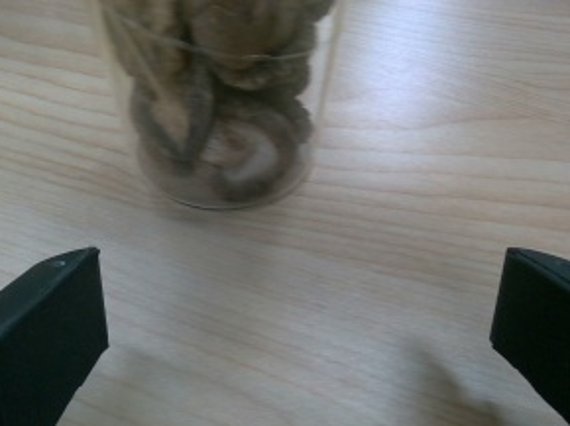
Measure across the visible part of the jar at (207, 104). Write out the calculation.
Physical span ≈ 5.4 cm
Endpoints: (118, 104), (319, 104)
Span in pixels = 319 - 118 = 201 px
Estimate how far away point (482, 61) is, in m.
0.18
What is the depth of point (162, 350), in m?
0.11
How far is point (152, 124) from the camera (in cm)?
11.0
